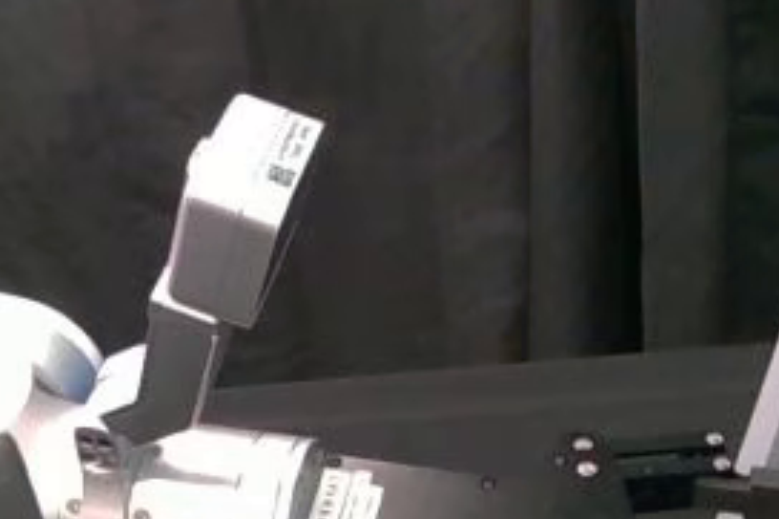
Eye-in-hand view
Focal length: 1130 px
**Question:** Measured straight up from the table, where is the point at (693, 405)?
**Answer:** It's 0.0 centimeters up.

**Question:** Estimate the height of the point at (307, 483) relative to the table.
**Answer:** Its height is 13.5 centimeters.

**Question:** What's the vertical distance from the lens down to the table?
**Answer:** It's 31.0 centimeters up.

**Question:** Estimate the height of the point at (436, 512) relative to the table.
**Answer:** It's 12.7 centimeters up.

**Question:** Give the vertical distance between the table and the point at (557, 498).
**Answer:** Its height is 12.8 centimeters.

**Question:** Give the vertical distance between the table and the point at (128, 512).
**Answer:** It's 13.3 centimeters up.

